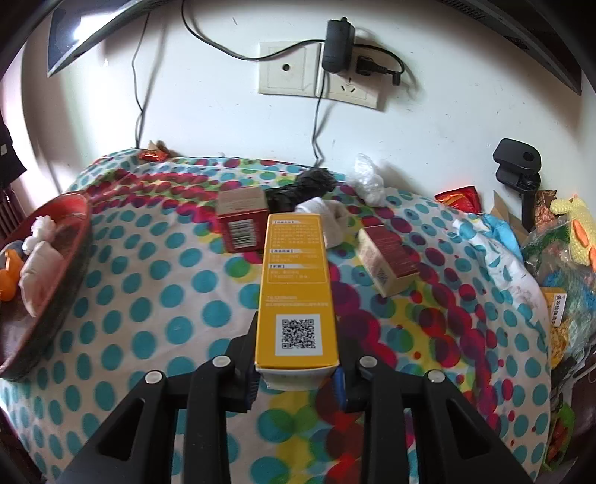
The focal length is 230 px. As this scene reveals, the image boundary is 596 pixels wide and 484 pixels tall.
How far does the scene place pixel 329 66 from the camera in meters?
0.187

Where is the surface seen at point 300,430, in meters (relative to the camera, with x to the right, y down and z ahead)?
(0.004, 0.110, 0.114)

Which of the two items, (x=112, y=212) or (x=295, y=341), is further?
(x=112, y=212)

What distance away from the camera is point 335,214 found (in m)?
0.205

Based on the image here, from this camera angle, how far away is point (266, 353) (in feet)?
0.259

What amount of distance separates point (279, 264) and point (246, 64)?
0.318 metres

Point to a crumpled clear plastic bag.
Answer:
(367, 180)

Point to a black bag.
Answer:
[302,185]

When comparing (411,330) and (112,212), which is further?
(112,212)

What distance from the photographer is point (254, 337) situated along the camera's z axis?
91mm

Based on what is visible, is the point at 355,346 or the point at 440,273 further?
the point at 440,273

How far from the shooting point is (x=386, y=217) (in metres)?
0.269

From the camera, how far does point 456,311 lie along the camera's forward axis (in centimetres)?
17.8

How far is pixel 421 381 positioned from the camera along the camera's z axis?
6.7cm

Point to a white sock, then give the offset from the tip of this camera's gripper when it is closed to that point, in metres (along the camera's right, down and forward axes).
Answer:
(328, 219), offset (0.029, -0.069, 0.065)

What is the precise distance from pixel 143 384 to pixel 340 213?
0.197 meters

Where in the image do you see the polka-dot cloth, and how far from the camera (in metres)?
(157, 298), 0.173 metres

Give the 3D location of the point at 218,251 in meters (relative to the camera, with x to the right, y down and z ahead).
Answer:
(-0.073, -0.006, 0.214)

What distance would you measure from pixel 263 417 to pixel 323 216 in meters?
0.161

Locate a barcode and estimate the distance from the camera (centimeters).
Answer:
(243,223), 19.0 centimeters

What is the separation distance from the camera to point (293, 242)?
114 millimetres
